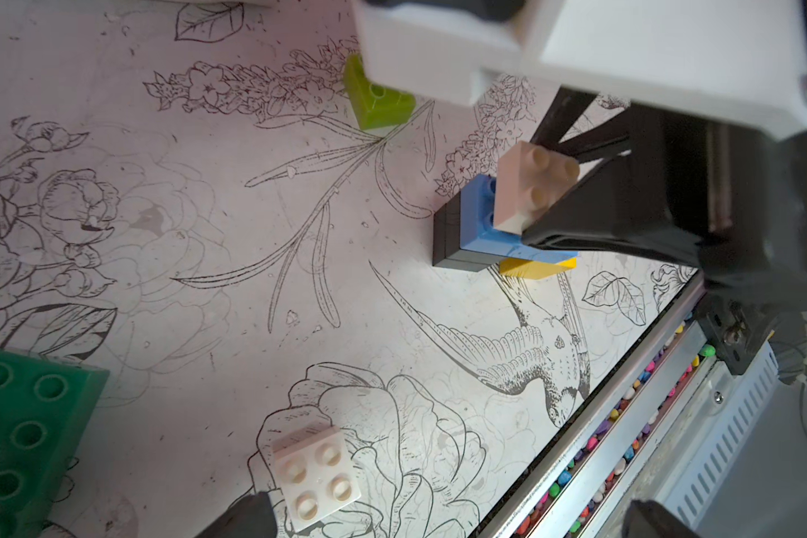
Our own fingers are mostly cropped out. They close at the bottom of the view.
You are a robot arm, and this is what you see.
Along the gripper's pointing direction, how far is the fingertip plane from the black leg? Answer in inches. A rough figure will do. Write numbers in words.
six inches

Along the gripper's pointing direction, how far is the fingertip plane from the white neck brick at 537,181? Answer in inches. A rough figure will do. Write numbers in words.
four inches

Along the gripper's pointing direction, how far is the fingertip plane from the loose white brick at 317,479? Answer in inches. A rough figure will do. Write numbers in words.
two inches

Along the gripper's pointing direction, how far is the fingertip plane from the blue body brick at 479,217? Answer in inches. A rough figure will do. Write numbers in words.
five inches

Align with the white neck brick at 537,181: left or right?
right

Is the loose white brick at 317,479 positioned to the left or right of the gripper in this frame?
left

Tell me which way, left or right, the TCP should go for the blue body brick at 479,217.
right

